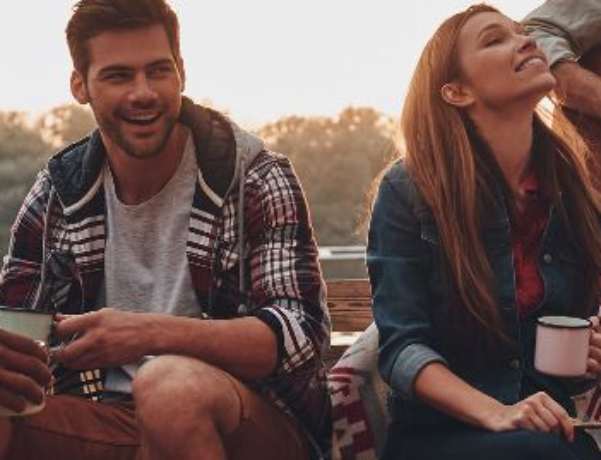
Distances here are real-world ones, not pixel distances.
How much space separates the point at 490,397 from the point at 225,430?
0.66 m

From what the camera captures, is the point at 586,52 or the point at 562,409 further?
the point at 586,52

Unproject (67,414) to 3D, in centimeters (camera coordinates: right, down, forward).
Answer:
(-59, 47, 408)

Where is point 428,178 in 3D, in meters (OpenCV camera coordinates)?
(0.33, -0.13, 4.21)

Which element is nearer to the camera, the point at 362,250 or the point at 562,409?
the point at 562,409

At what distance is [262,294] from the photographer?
13.7ft

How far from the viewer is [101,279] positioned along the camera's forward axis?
4.38 metres

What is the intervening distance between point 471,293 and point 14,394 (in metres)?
1.42

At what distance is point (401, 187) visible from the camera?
13.9 feet

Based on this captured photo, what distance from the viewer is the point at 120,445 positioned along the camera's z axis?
411 centimetres

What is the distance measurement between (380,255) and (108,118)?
804 mm

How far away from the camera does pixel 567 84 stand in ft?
16.1

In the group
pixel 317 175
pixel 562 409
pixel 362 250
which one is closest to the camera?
pixel 562 409

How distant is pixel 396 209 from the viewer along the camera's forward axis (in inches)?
166

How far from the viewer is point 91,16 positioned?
4.23m

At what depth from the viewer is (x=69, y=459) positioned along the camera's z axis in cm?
406

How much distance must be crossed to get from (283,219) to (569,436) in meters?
0.95

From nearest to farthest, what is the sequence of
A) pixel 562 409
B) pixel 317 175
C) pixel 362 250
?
pixel 562 409, pixel 362 250, pixel 317 175

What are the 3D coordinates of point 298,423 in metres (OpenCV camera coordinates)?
(0.00, 0.51, 4.20)

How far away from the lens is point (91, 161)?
442 cm

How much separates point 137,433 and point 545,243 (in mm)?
1187

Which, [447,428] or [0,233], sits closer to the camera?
[447,428]

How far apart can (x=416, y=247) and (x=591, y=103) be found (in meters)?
0.99
